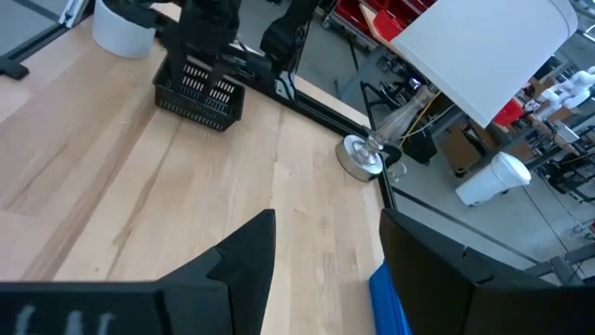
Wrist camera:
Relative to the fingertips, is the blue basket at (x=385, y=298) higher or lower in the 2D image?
lower
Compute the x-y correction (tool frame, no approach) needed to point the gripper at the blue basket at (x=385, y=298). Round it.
right: 13 cm and down: 31 cm
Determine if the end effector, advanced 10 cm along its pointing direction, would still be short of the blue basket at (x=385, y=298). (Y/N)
Y
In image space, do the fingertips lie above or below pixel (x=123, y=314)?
above
